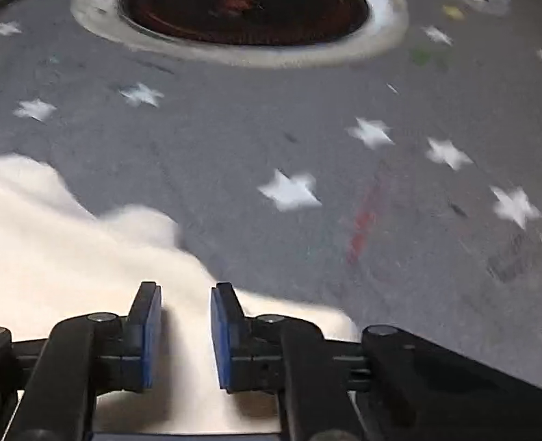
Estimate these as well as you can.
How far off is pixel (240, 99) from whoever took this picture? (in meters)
Approx. 0.308m
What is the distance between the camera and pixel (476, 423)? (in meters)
Approx. 0.060m
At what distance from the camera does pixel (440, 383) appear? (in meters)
Approx. 0.075m
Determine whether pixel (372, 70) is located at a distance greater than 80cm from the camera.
No
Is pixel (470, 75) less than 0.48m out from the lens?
Yes
